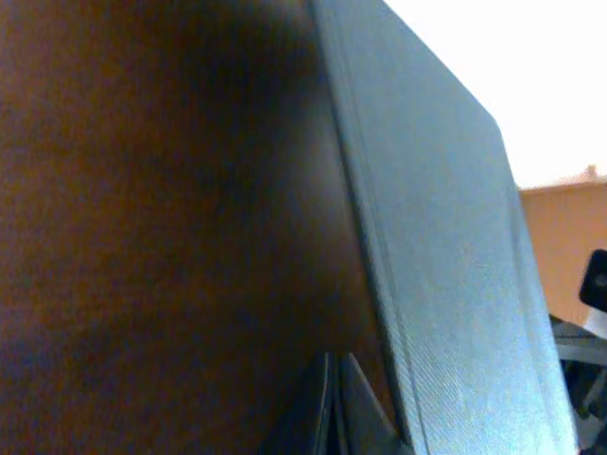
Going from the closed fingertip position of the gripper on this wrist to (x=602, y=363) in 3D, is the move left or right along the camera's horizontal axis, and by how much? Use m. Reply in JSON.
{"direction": "right", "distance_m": 0.175}

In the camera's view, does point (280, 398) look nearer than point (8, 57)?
No

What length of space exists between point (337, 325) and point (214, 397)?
0.068 m

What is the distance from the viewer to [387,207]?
0.104 metres

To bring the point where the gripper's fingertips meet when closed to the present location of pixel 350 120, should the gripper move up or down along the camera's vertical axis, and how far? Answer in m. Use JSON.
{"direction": "up", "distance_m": 0.060}

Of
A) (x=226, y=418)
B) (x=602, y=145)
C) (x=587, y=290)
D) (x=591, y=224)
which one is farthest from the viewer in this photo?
(x=591, y=224)

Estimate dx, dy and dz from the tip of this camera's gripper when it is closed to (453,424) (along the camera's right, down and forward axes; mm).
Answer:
(33, 18, 11)

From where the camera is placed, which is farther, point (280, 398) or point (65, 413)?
point (280, 398)

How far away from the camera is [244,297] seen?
14.1 cm

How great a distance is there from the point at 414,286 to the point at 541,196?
887 mm

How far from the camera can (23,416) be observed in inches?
3.44

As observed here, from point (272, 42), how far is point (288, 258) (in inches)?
3.45

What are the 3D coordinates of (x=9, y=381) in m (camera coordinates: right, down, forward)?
(-0.059, 0.031, 0.086)

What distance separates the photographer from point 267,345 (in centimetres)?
14.6

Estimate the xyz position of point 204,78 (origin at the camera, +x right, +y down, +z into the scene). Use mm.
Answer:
(-32, -49, 137)

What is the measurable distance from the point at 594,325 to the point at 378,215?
26.4 cm

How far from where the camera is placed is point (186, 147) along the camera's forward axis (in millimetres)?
128

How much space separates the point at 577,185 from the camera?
2.616ft

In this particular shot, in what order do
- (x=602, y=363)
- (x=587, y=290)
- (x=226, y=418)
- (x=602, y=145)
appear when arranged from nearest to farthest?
(x=226, y=418), (x=602, y=363), (x=587, y=290), (x=602, y=145)

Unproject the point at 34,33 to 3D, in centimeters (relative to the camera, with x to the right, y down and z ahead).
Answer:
(-6.1, -4.4, 9.7)

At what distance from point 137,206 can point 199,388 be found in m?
0.055

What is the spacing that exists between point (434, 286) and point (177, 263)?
7.4 centimetres

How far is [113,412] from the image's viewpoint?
10.2 centimetres

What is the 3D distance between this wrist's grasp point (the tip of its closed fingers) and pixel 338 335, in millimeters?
86

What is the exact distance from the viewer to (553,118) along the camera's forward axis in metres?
0.487

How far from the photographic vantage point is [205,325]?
4.99 inches

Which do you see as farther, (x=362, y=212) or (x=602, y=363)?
(x=602, y=363)
